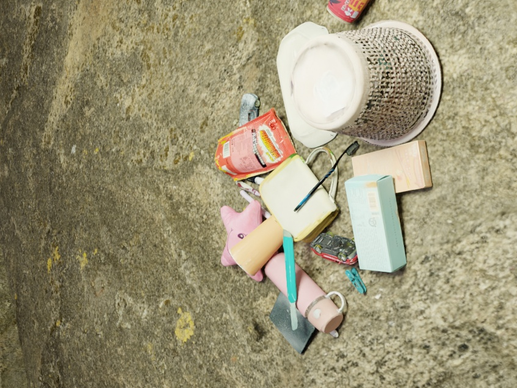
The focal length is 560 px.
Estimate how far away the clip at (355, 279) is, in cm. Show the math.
Edge pixels: (349, 269), (363, 294)
True size across the line of sight ≈ 5.5 cm
Size in the image = sqrt((363 - 349)^2 + (294 - 269)^2) = 29 px
Distance = focal length * true size / size in the image = 560 * 5.5 / 29 = 106.2 cm
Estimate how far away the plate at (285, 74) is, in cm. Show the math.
Edge pixels: (302, 23), (311, 148)
True size across the line of sight ≈ 26.1 cm
Size in the image = sqrt((311 - 302)^2 + (148 - 23)^2) = 125 px
Distance = focal length * true size / size in the image = 560 * 26.1 / 125 = 116.9 cm
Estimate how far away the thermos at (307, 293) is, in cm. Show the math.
Edge pixels: (264, 266), (342, 321)
True size across the line of sight ≈ 19.8 cm
Size in the image = sqrt((342 - 264)^2 + (321 - 266)^2) = 95 px
Distance = focal length * true size / size in the image = 560 * 19.8 / 95 = 116.7 cm
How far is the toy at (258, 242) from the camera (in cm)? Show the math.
Edge pixels: (255, 200), (255, 280)
True size across the line of sight ≈ 18.4 cm
Size in the image = 280 - 200 = 80 px
Distance = focal length * true size / size in the image = 560 * 18.4 / 80 = 128.8 cm
